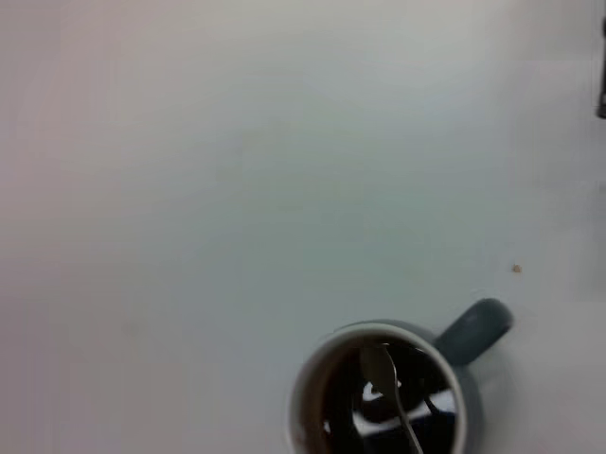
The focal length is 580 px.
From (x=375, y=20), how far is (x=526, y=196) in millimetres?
160

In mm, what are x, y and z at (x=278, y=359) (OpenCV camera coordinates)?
(-11, 80, 355)

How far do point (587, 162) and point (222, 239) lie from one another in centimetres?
22.7

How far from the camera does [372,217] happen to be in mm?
361

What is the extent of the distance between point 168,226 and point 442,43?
0.727 feet

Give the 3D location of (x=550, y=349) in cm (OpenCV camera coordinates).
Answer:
(13.5, 6.4, 31.1)

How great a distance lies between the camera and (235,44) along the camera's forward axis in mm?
427

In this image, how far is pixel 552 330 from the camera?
0.313m

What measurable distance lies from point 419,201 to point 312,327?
102 mm

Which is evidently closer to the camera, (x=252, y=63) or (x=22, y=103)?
(x=252, y=63)

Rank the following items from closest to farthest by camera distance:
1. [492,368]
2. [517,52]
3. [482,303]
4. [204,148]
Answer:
[482,303] < [492,368] < [517,52] < [204,148]

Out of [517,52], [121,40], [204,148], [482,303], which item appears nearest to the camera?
[482,303]

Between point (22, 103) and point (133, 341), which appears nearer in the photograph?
point (133, 341)

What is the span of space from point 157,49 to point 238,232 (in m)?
0.168

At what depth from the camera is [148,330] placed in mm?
387

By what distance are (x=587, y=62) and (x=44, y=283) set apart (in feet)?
1.278

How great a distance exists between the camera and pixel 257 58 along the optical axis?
41.9 centimetres

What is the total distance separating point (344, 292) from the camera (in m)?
0.354

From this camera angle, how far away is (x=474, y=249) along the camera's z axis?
13.28 inches

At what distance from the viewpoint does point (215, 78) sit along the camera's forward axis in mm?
425

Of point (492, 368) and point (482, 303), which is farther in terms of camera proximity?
point (492, 368)

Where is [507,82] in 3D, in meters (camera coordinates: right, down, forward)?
(0.130, -0.091, 0.359)

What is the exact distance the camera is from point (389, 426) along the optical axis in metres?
0.310
